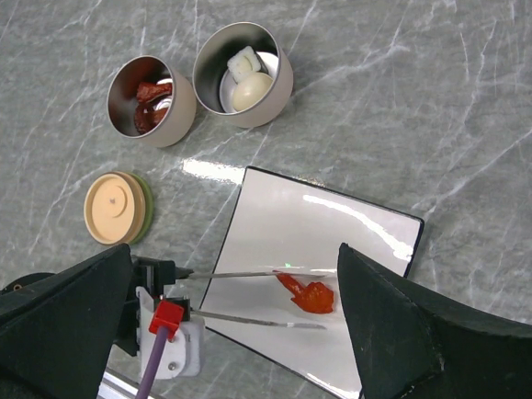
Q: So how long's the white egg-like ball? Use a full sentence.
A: Lengthwise, the white egg-like ball comes in at around 5.6 centimeters.
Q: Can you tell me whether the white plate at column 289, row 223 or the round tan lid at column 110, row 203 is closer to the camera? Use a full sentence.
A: Of the white plate at column 289, row 223 and the round tan lid at column 110, row 203, nearest the camera position is the white plate.
